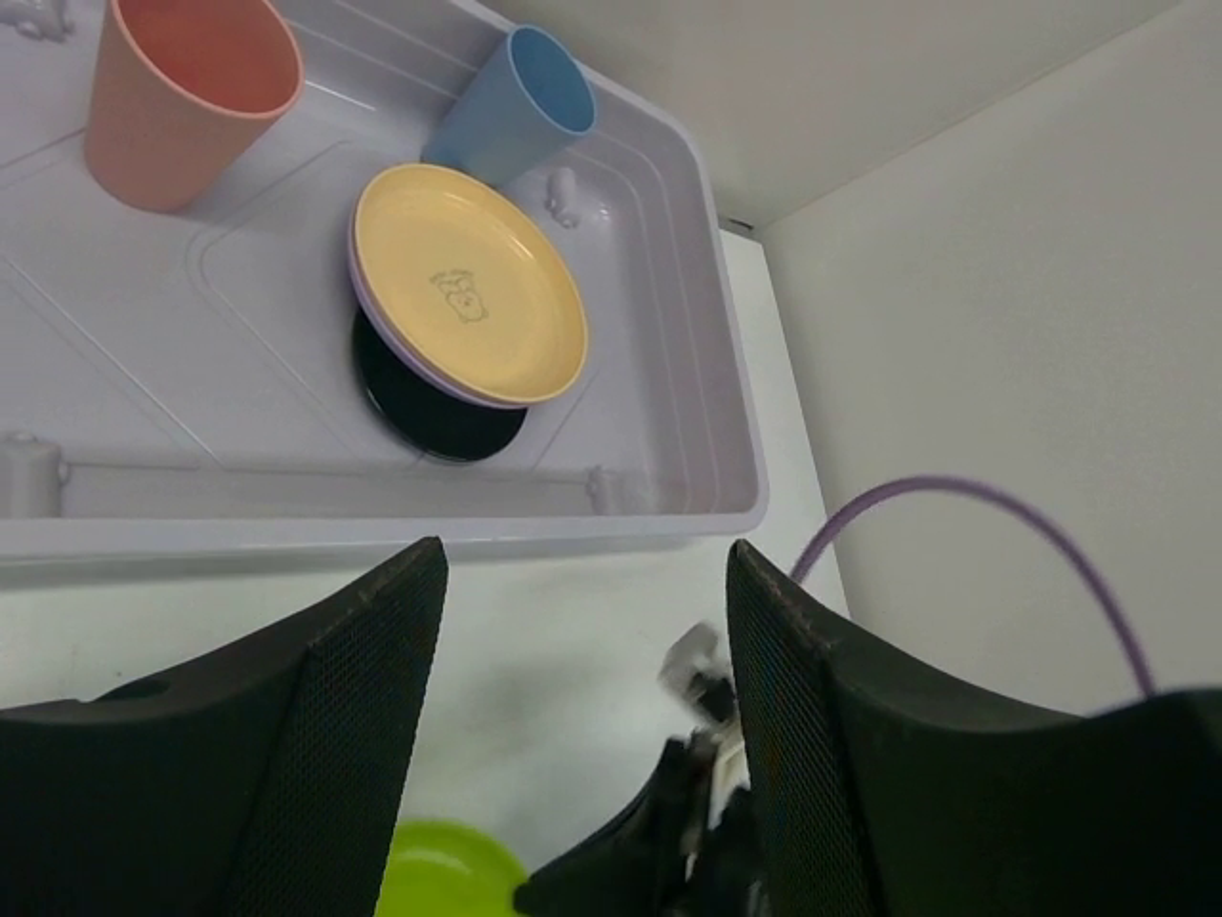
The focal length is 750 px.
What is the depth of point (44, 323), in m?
0.39
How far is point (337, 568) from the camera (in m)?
0.48
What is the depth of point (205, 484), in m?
0.43
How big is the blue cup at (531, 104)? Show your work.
Actual size ≈ 11.6 cm
Opposite edges: (475, 176), (570, 56)
Apparent size = √((570 − 475)² + (176 − 56)²) = 153 px
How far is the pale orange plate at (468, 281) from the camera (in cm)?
52.2
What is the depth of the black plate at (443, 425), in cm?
54.3
